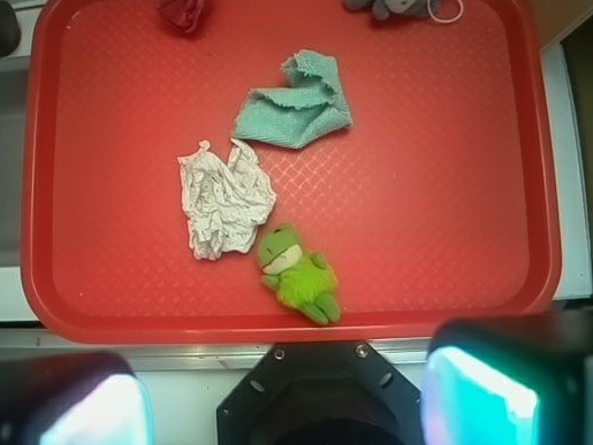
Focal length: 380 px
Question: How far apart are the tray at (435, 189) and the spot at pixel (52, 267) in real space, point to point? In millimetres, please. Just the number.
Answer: 305

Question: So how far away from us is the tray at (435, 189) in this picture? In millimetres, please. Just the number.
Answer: 299

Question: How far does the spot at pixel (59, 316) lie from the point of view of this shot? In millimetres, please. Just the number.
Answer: 269

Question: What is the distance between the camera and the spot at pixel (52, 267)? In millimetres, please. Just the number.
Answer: 282

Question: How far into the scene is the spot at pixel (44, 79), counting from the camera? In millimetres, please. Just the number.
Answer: 293

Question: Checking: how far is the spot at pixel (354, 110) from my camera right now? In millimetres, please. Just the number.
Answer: 305

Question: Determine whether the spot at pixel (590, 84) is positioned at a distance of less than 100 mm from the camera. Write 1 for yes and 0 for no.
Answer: 0

